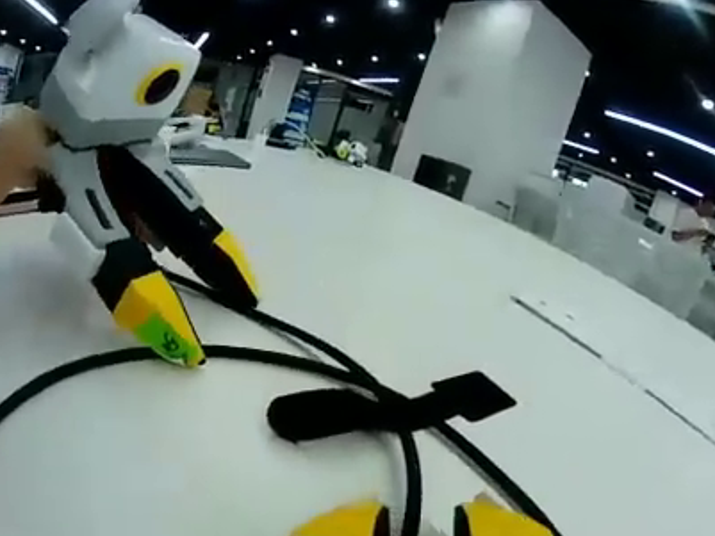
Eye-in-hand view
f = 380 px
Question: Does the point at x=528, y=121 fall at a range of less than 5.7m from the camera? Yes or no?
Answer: yes

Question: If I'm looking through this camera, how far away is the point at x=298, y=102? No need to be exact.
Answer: 628cm

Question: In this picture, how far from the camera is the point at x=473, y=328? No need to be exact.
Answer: 29cm

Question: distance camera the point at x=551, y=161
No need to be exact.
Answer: 308cm

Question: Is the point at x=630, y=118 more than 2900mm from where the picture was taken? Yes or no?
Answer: yes

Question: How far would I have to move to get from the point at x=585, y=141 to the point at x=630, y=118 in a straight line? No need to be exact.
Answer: 129cm

